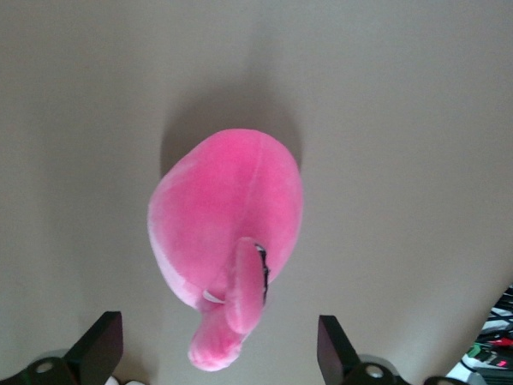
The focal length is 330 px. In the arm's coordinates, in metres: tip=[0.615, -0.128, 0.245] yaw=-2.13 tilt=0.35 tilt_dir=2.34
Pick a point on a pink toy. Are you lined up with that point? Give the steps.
Pink toy: pixel (224, 213)
Going straight down, the gripper lands at: (231, 273)
Offset right in the image ≈ -0.009 m
Offset up in the image ≈ 0.022 m
Image right, in the arm's axes = (cos(yaw), sin(yaw)) = (cos(-2.13), sin(-2.13)) = (-0.531, -0.848)
Image up, in the arm's axes = (-sin(yaw), cos(yaw)) = (0.848, -0.531)
Move = offset right · image right + offset up · image up = -0.009 · (-0.531, -0.848) + 0.022 · (0.848, -0.531) = (0.023, -0.004) m
New position = tip + move = (0.615, -0.128) + (0.023, -0.004) = (0.638, -0.132) m
Length of the move = √(0.023² + (-0.004)²) = 0.023 m
Lined up (within 0.02 m)? 0.023 ≥ 0.02, so no
